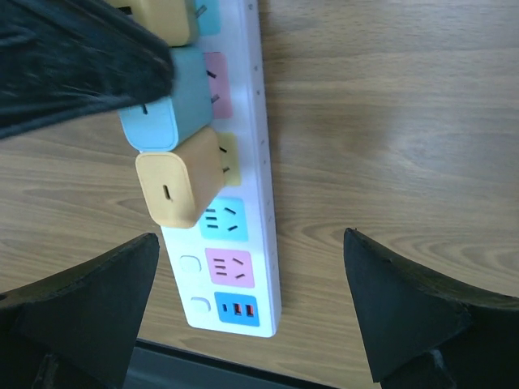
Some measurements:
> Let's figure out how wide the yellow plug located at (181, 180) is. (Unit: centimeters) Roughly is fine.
5 cm
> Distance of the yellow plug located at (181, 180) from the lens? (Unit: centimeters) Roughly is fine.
15 cm
